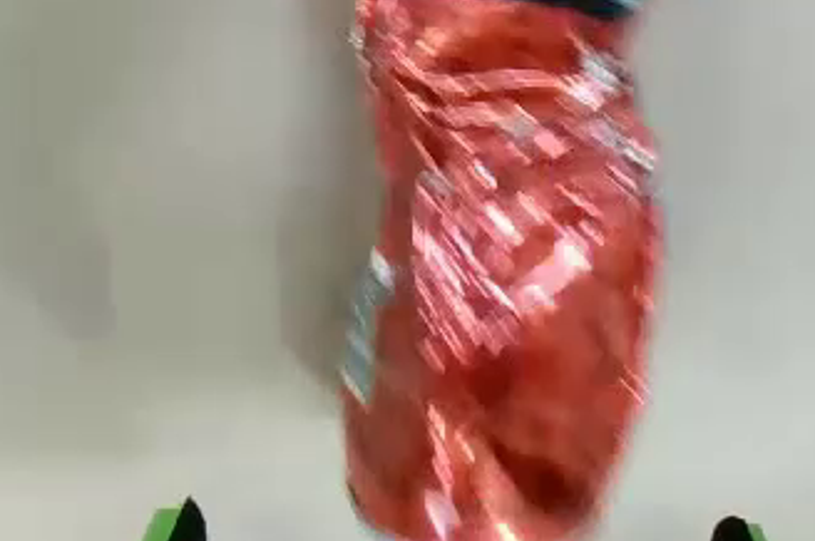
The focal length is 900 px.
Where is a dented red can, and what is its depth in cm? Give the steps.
Pixel: (508, 184)
Endpoints: (379, 155), (658, 162)
Size in the image = √((658 − 379)² + (162 − 155)²) = 279 px
True size ≈ 4.1 cm
Distance from the camera = focal length × true size / size in the image = 900 × 4.1 / 279 = 13.2 cm
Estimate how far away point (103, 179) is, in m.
0.147
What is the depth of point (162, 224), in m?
0.154
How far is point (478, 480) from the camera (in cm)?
14.0
